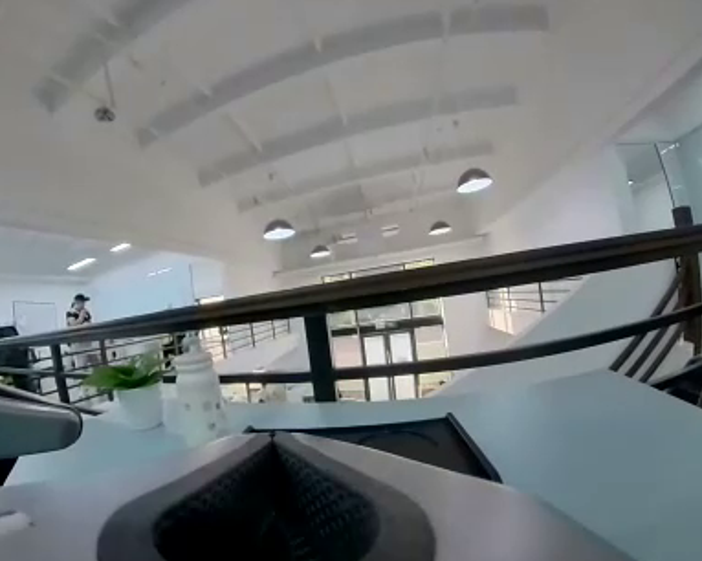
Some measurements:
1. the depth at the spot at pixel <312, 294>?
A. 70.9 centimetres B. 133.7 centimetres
A. 70.9 centimetres
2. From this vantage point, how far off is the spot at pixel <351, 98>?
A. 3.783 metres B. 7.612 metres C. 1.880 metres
A. 3.783 metres
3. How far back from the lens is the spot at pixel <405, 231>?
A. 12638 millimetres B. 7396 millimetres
B. 7396 millimetres
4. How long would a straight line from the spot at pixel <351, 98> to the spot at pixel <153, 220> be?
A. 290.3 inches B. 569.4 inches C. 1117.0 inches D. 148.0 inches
D. 148.0 inches
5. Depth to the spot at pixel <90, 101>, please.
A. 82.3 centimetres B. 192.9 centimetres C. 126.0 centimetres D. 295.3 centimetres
B. 192.9 centimetres
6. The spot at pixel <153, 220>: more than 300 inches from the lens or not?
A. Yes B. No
B. No
